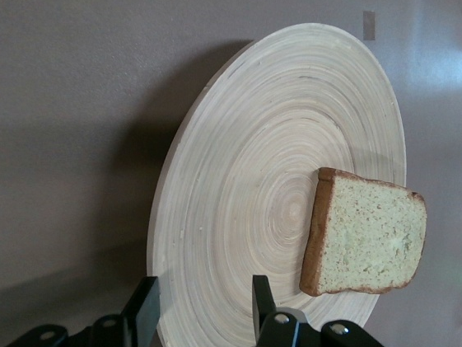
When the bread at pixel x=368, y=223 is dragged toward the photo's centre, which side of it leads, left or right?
Left
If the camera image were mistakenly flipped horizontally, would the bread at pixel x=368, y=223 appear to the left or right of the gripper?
Left
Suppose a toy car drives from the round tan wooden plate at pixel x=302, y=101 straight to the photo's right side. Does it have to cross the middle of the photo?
No
